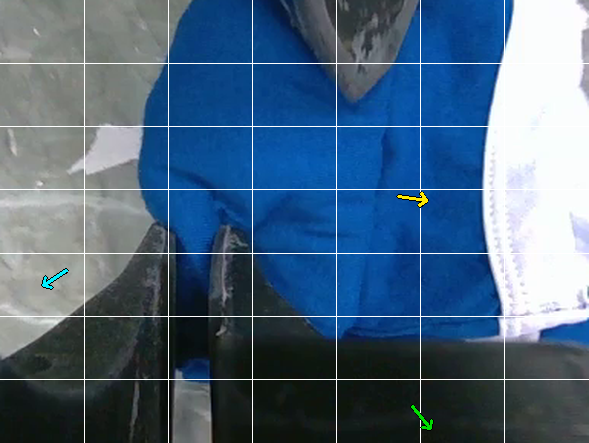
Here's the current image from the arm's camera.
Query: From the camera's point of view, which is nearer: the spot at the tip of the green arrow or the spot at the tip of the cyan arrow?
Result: spot at the tip of the green arrow
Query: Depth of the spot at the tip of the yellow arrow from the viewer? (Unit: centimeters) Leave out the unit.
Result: 15.6
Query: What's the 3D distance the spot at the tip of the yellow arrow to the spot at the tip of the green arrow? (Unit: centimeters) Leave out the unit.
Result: 12.5
